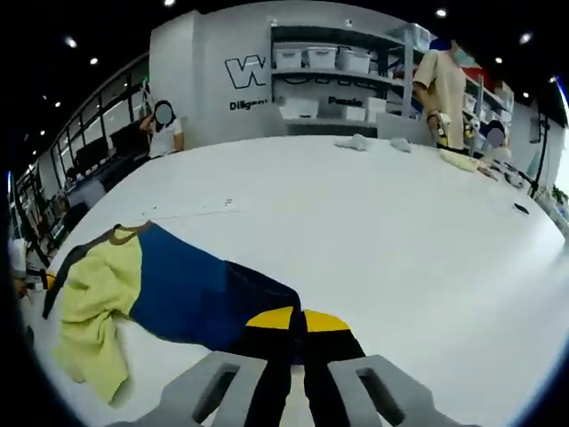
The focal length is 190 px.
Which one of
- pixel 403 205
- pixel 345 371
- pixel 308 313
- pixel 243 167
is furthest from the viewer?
pixel 243 167

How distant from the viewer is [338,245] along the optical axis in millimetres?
249

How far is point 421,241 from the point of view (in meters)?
0.242

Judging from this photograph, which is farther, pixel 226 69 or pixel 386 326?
pixel 226 69

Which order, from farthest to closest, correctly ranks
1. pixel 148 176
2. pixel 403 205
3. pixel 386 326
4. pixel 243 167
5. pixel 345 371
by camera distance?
pixel 148 176 > pixel 243 167 > pixel 403 205 > pixel 386 326 > pixel 345 371

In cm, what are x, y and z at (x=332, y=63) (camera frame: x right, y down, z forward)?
(36.7, -154.1, 129.6)

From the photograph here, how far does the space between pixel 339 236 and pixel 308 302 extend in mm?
113

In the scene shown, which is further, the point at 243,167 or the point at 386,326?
the point at 243,167

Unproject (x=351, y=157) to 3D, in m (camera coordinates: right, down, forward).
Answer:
(0.180, -0.210, 0.550)

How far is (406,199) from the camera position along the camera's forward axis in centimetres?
34.1

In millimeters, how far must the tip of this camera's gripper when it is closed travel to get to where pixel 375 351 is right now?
89

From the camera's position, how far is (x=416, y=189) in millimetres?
381

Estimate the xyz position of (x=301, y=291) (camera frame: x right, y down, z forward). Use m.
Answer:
(0.008, 0.073, 0.194)

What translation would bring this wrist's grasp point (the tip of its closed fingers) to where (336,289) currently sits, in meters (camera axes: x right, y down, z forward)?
(0.034, 0.017, 0.065)

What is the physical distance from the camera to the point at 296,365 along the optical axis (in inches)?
5.10

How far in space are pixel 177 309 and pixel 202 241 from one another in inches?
4.68

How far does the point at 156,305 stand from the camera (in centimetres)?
16.5

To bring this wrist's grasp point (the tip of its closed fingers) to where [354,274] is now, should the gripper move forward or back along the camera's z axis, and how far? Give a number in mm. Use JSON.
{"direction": "forward", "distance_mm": 80}

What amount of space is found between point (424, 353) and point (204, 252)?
294 mm

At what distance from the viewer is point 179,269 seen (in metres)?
0.211

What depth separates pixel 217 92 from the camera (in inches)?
72.16

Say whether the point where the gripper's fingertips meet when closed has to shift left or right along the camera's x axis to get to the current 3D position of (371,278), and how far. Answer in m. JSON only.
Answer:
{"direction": "right", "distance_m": 0.078}

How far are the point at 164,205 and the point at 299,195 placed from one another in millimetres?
308

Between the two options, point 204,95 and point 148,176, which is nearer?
point 148,176

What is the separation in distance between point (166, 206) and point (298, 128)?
2.090 meters

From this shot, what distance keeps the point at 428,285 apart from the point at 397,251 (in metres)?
0.067

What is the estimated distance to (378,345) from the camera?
13.6 centimetres
